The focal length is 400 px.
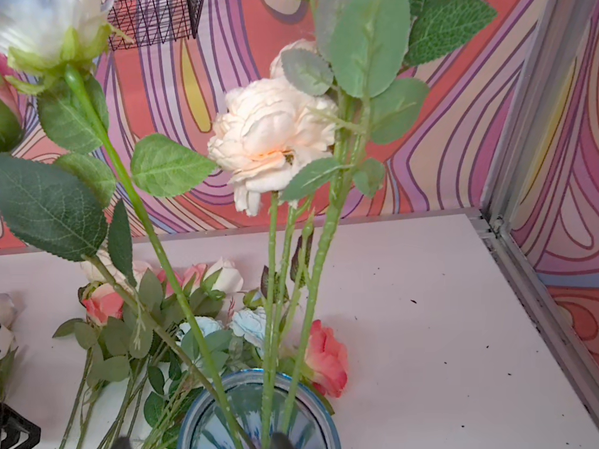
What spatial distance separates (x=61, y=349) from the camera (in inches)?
20.74

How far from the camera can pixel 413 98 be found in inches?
8.62

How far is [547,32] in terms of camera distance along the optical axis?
590mm

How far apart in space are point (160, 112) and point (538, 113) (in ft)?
1.752

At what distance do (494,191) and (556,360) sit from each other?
0.856 ft

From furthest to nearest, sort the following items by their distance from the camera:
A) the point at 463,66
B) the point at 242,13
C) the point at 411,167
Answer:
1. the point at 411,167
2. the point at 463,66
3. the point at 242,13

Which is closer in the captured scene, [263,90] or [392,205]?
[263,90]

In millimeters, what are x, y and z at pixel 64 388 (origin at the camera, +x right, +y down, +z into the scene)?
(-324, 217, 483)

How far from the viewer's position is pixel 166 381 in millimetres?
495

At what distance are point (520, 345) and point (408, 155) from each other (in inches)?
11.51

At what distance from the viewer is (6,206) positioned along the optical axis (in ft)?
0.544

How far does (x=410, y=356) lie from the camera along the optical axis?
1.773 feet

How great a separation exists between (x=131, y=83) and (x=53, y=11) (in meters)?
0.462

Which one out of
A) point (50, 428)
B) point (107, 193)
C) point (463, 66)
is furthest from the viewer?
point (463, 66)

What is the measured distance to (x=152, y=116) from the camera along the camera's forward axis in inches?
23.83

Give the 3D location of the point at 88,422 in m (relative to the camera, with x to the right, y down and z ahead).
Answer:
(-0.268, 0.240, 0.450)

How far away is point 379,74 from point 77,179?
0.156 meters

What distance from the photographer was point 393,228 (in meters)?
0.714

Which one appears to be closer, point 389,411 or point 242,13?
point 389,411

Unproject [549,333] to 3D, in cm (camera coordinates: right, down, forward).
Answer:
(29.7, 12.8, 59.1)

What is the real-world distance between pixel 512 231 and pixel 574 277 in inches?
5.56

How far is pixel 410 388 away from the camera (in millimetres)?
510

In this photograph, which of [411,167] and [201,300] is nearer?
[201,300]
